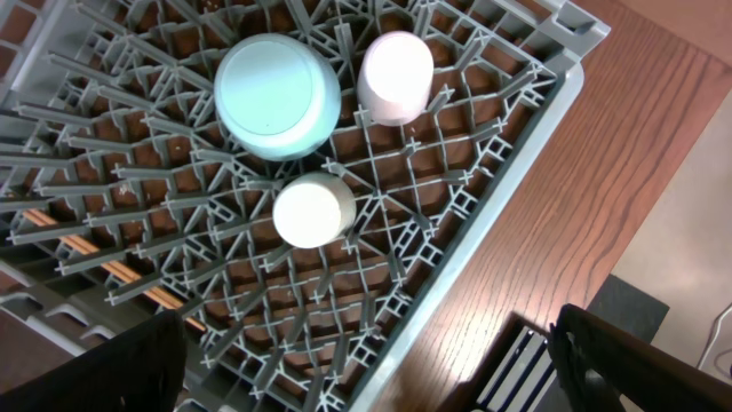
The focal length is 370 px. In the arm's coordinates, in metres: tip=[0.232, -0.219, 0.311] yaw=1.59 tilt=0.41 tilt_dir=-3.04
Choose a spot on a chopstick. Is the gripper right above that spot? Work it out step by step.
Chopstick: at (120, 270)
Where the gripper would land: (374, 230)
Error right in the picture ≈ -0.285 m
Error up in the picture ≈ -0.047 m
Picture right, in the arm's axes = (cos(yaw), sin(yaw)) = (cos(1.59), sin(1.59)) = (-0.019, 1.000)
Picture up, in the arm's axes = (-sin(yaw), cos(yaw)) = (-1.000, -0.019)
Move = error right × picture right + error up × picture up = -0.285 × (-0.019, 1.000) + (-0.047) × (-1.000, -0.019) = (0.052, -0.284) m
Goal = tip + move = (0.232, -0.219) + (0.052, -0.284) = (0.284, -0.503) m
Length of the move = √(0.052² + (-0.284)²) = 0.289 m
Lined up (within 0.02 m)? 0.289 ≥ 0.02, so no
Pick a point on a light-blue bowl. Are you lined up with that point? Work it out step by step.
Light-blue bowl: at (276, 85)
Where the gripper would land: (374, 230)
Error right in the picture ≈ -0.083 m
Error up in the picture ≈ 0.133 m
Picture right, in the arm's axes = (cos(yaw), sin(yaw)) = (cos(1.59), sin(1.59)) = (-0.019, 1.000)
Picture up, in the arm's axes = (-sin(yaw), cos(yaw)) = (-1.000, -0.019)
Move = error right × picture right + error up × picture up = -0.083 × (-0.019, 1.000) + 0.133 × (-1.000, -0.019) = (-0.131, -0.086) m
Goal = tip + move = (0.232, -0.219) + (-0.131, -0.086) = (0.101, -0.305) m
Length of the move = √((-0.131)² + (-0.086)²) = 0.157 m
Lined up (within 0.02 m)? 0.157 ≥ 0.02, so no
